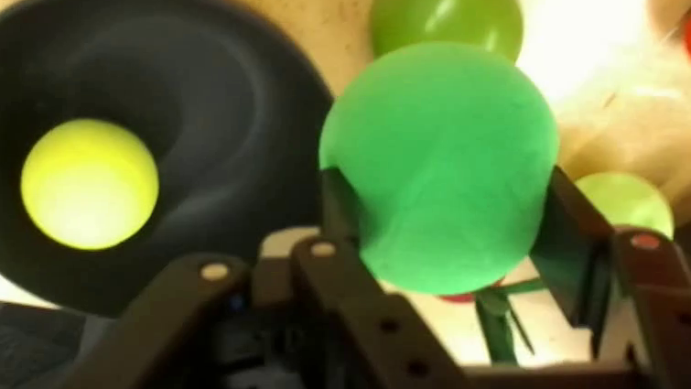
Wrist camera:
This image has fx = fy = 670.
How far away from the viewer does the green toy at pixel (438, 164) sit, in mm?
Depth: 147 mm.
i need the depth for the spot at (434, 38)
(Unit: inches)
Its depth is about 10.2 in.
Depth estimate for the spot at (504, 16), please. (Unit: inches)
Maybe 10.3 in.
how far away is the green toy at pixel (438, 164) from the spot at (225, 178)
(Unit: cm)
Straight line: 21.6 cm.
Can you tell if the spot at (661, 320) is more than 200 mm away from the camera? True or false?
False
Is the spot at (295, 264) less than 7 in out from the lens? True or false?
True
